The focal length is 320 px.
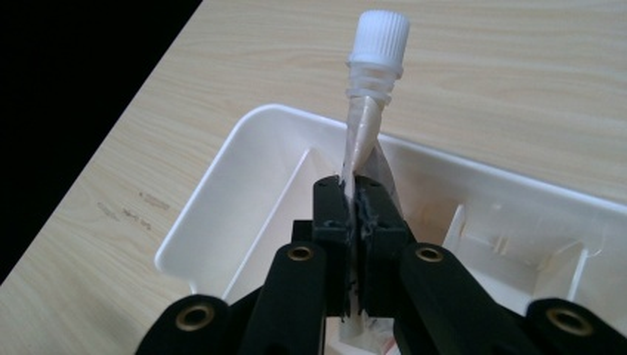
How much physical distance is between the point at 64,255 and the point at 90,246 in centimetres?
3.8

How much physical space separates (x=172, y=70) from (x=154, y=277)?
0.27 meters

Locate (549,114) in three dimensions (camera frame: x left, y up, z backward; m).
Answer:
(-0.173, 0.046, -0.234)

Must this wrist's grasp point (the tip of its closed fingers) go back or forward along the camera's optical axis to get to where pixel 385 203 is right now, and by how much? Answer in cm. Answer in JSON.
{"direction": "back", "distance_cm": 2.8}

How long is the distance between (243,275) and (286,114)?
0.339 feet

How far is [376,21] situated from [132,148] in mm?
378

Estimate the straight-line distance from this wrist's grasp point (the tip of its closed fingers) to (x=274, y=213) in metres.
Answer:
0.10

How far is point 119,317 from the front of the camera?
0.29m

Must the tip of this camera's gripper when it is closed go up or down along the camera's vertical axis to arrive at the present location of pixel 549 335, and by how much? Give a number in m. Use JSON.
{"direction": "down", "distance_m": 0.018}

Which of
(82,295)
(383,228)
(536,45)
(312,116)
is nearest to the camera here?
(383,228)

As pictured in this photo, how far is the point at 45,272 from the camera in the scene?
1.148ft

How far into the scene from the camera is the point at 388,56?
0.09 meters

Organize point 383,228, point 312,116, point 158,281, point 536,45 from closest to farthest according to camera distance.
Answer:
point 383,228 < point 312,116 < point 536,45 < point 158,281

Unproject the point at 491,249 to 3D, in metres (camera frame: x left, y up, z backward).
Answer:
(-0.116, -0.047, -0.208)

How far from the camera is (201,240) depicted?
0.673 ft

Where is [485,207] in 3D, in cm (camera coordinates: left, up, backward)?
(-9.3, -1.7, -17.3)

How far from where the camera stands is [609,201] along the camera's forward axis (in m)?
0.12

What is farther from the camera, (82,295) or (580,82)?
(82,295)

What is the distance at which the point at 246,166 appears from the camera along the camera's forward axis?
8.50 inches

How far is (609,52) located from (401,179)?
193mm

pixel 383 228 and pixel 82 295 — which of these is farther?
pixel 82 295

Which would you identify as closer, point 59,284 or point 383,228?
point 383,228

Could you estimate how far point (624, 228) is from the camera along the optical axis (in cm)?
12.8

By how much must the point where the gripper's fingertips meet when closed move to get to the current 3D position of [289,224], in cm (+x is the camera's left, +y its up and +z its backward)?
(2.5, -2.5, -10.4)

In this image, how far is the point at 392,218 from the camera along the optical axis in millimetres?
77

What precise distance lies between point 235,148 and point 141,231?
7.37 inches

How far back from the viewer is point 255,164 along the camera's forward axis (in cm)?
22.1
